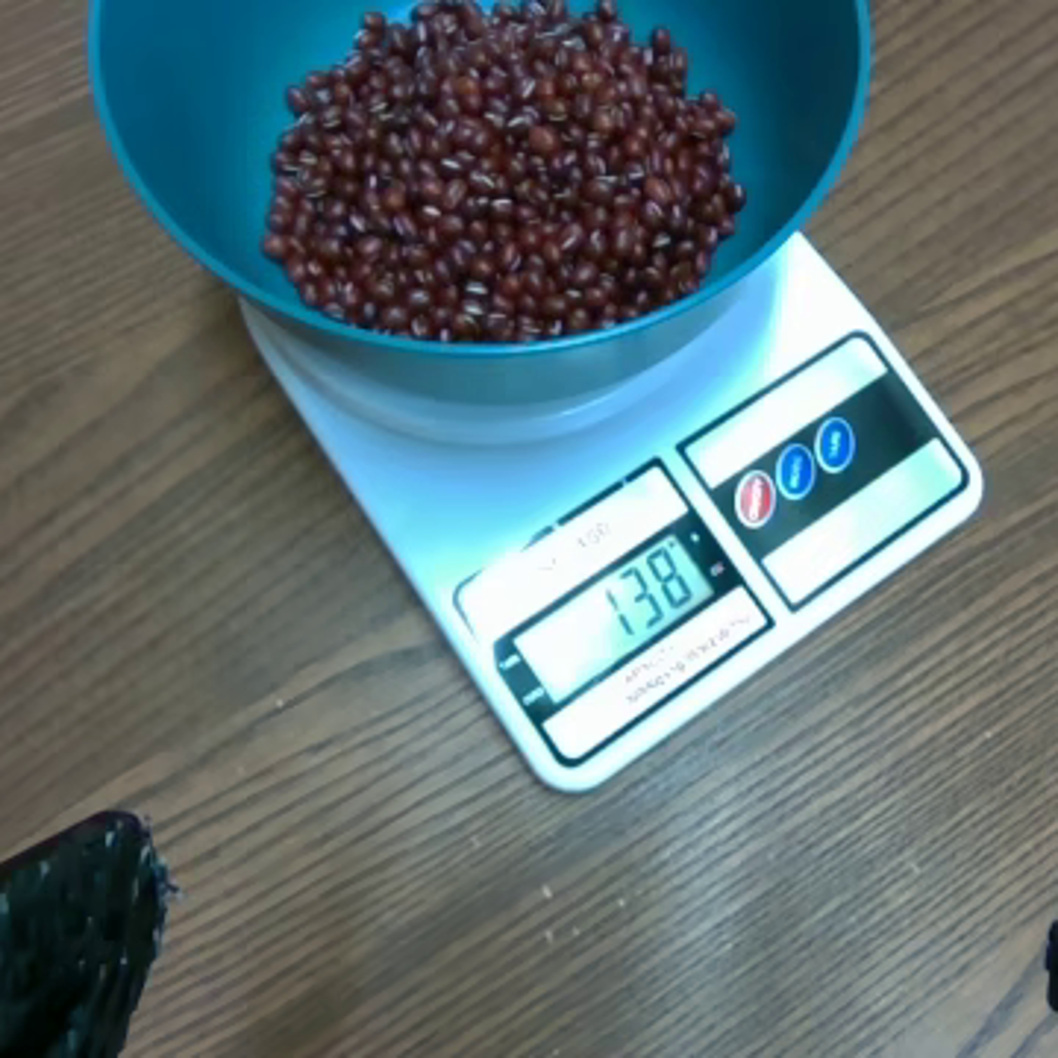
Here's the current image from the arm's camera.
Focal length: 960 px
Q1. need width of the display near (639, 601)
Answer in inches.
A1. 0.8in

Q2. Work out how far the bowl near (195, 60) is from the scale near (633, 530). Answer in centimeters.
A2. 15.7cm

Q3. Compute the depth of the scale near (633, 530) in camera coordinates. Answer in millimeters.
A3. 257mm

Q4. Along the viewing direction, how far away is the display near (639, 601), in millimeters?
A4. 254mm

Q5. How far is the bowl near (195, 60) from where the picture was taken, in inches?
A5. 8.9in

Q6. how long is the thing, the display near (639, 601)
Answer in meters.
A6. 0.051m

